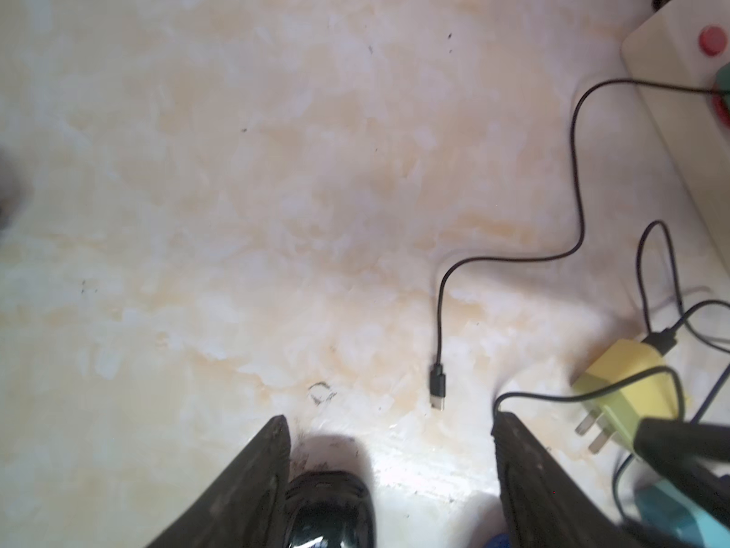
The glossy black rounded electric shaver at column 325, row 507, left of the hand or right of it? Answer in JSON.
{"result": "left"}
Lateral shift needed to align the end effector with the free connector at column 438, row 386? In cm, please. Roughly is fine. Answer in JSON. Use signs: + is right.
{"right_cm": 3}
